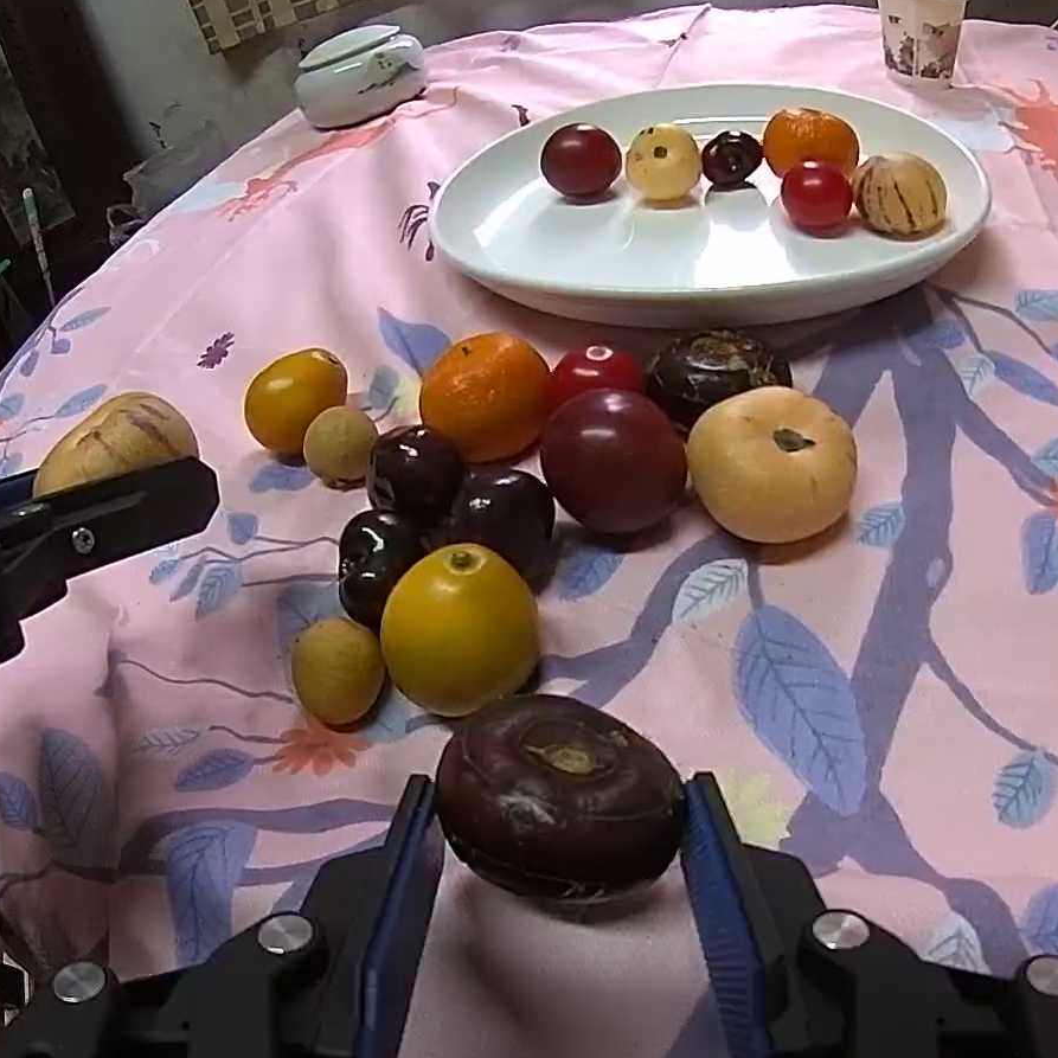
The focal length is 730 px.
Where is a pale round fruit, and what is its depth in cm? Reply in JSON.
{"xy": [335, 656], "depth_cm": 18.1}
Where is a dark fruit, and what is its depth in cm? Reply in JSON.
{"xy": [559, 801], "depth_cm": 10.6}
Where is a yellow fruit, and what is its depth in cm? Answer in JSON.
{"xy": [460, 614], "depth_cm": 16.4}
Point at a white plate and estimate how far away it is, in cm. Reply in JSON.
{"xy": [724, 256], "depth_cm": 27.5}
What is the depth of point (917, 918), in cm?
11.0
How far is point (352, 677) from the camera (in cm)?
18.1
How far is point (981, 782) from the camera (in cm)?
14.3
